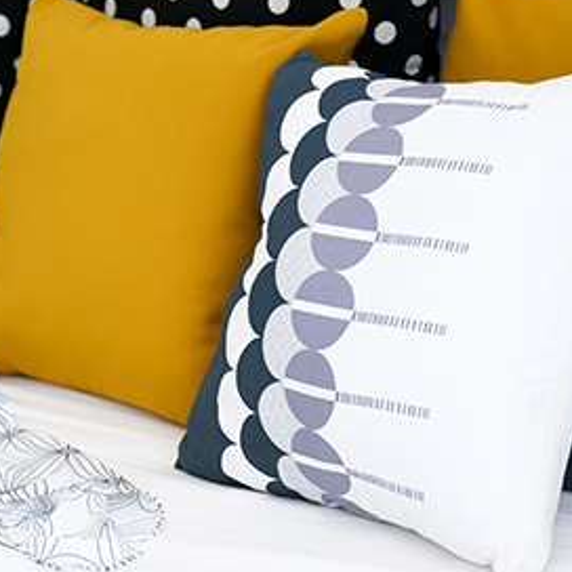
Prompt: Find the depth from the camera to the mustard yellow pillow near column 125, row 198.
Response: Somewhere near 5.1 feet.

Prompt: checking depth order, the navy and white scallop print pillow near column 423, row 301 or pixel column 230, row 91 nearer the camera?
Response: It looks like the navy and white scallop print pillow near column 423, row 301 is nearer.

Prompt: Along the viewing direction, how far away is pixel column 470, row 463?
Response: It's 4.2 feet away.

